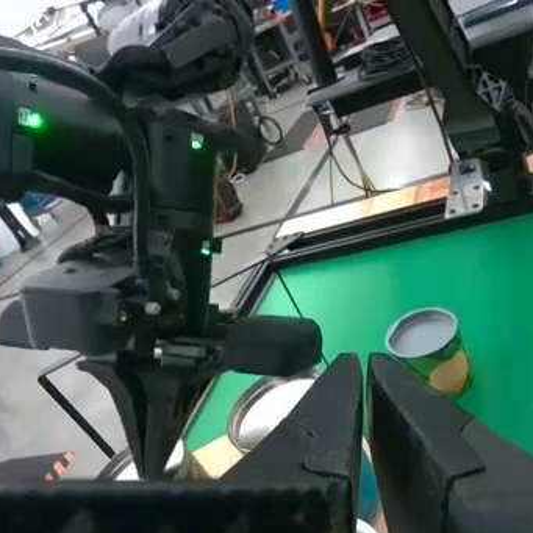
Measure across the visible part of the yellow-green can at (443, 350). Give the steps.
Real size ≈ 7.7 cm
Edges: (401, 317), (471, 373)
Size in pixels = √((471 - 401)² + (373 - 317)²) = 90 px
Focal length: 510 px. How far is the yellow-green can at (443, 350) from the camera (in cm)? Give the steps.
Distance = focal length × real size / size in pixels = 510 × 7.7 / 90 = 43.6 cm
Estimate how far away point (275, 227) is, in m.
3.295
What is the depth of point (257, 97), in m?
5.386
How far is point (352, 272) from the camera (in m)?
0.692
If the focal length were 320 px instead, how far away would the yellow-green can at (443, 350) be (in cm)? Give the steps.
Distance = focal length × real size / size in pixels = 320 × 7.7 / 90 = 27.4 cm
